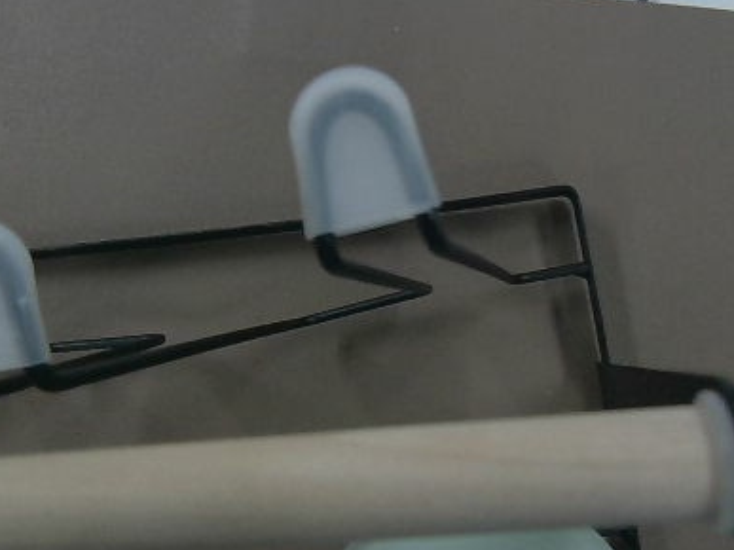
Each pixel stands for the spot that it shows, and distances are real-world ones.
Between pixel (x=708, y=133) and pixel (x=549, y=427), what's the distance?

Looks like 0.204m.

Which sits further from the lens, pixel (x=562, y=520) or pixel (x=262, y=429)?

pixel (x=262, y=429)

Work out which of pixel (x=135, y=23) and pixel (x=549, y=427) is closer to the camera.

The nearer one is pixel (x=549, y=427).

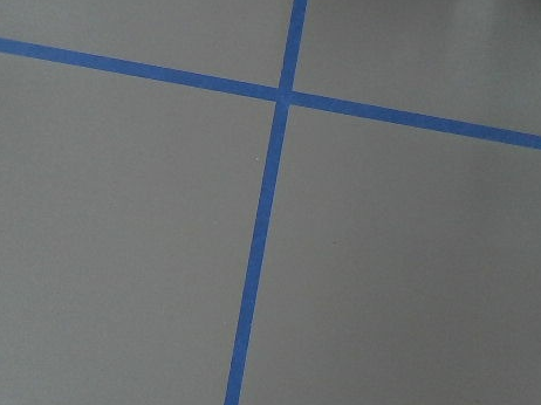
Between pixel (x=301, y=238) and pixel (x=388, y=340), what's the distance?

Looks like 0.099m.

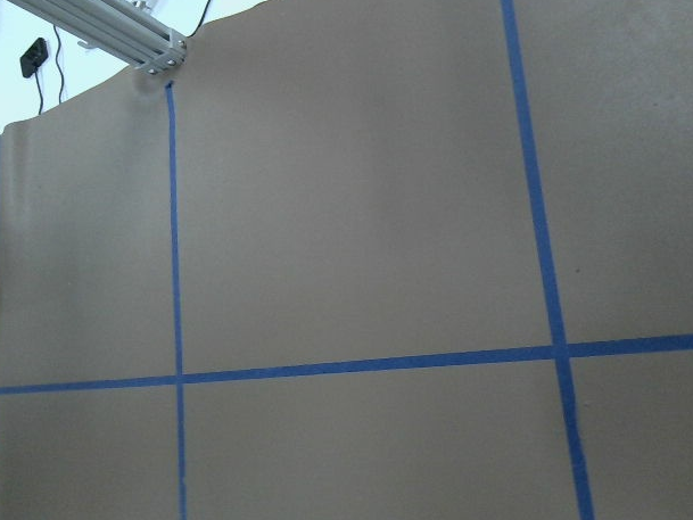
Between pixel (x=584, y=69) and pixel (x=241, y=192), what's the distance?

Looks like 0.341m.

